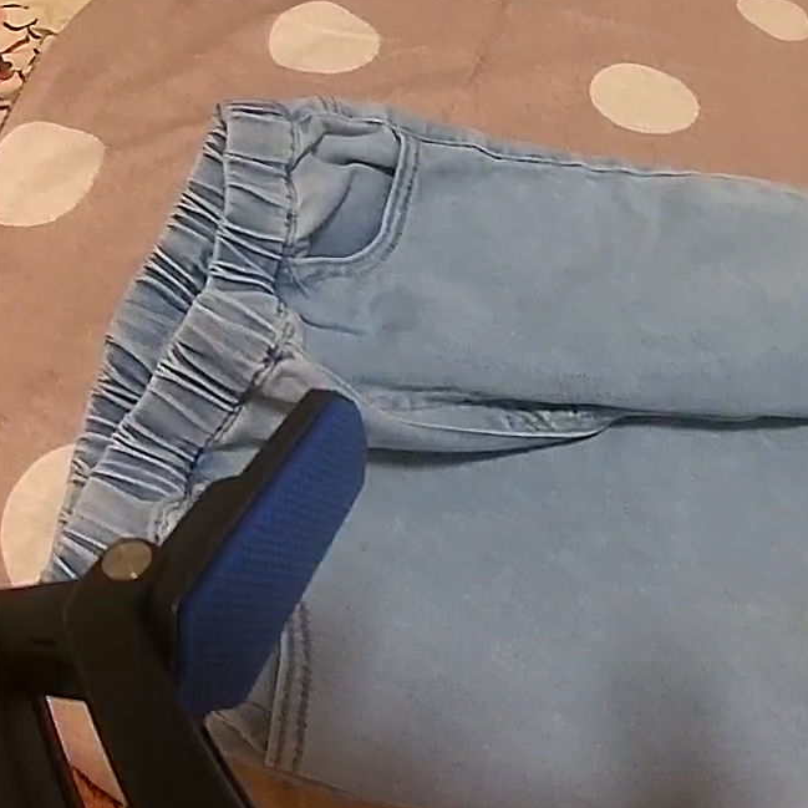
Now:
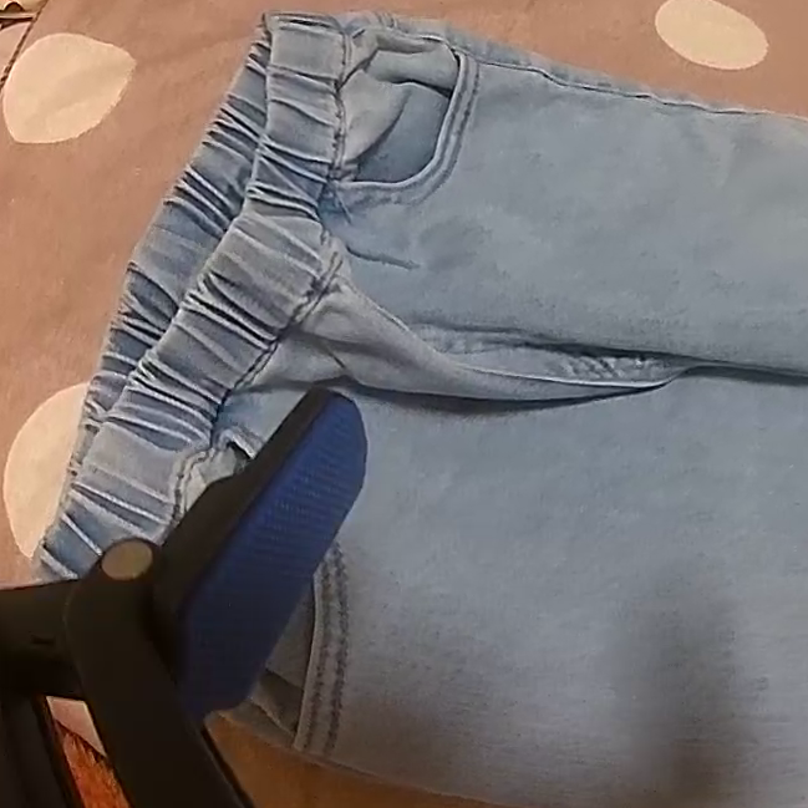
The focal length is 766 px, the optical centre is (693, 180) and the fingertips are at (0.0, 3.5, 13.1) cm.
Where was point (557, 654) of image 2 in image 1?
[507, 681]
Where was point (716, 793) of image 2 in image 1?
[664, 807]
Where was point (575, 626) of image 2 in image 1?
[524, 656]
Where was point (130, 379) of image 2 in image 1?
[111, 439]
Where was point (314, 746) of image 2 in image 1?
[283, 763]
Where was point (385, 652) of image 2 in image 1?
[346, 680]
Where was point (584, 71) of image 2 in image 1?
[519, 144]
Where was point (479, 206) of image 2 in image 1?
[423, 275]
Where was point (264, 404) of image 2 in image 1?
[232, 459]
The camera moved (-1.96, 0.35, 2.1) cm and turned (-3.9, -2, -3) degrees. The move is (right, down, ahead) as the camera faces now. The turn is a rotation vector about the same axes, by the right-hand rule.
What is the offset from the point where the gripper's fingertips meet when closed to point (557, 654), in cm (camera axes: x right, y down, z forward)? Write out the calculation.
In image 1: (507, 681)
Lens distortion: too large to triangulate
Depth: about 17.6 cm
Right of the camera: about -3.7 cm
Down from the camera: about 12.8 cm
Offset = (right, down, depth) - fingertips = (-3.7, 12.8, 17.6) - (0.0, 3.5, 13.1) = (-3.7, 9.3, 4.5) cm
Would closing now pinch that exact spot? no
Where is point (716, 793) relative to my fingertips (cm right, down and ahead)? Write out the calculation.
In image 1: (664, 807)
Lens distortion: too large to triangulate
Depth: about 16.0 cm
Right of the camera: about 0.6 cm
Down from the camera: about 16.8 cm
Offset = (right, down, depth) - fingertips = (0.6, 16.8, 16.0) - (0.0, 3.5, 13.1) = (0.6, 13.3, 2.9) cm
Would closing now pinch that exact spot? no
